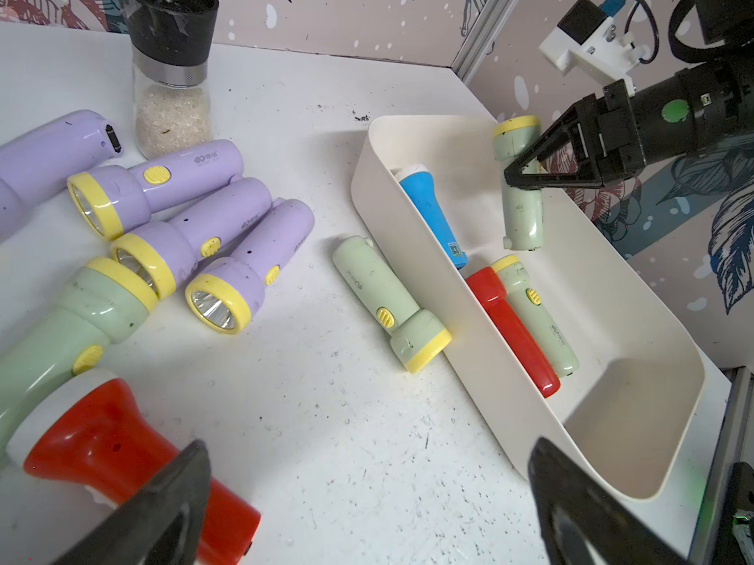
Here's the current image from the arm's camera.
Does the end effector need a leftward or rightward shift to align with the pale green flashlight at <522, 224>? right
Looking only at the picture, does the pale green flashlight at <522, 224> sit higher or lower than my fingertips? higher
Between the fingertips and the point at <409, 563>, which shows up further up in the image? the fingertips
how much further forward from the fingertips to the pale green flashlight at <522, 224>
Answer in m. 0.246
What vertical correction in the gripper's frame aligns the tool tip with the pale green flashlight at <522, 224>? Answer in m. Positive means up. -0.025
